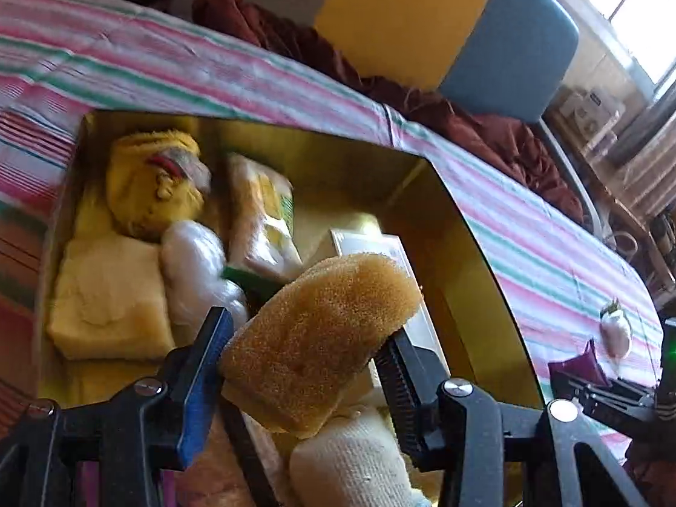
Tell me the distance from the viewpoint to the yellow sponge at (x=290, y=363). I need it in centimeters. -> The yellow sponge at (x=290, y=363) sits about 8.9 centimeters away.
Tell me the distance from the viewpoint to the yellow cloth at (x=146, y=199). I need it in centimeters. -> The yellow cloth at (x=146, y=199) sits about 18.6 centimeters away.
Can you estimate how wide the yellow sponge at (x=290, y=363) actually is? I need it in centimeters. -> Close to 3.1 centimeters.
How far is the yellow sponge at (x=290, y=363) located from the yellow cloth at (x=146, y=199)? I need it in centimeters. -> I get 13.4 centimeters.
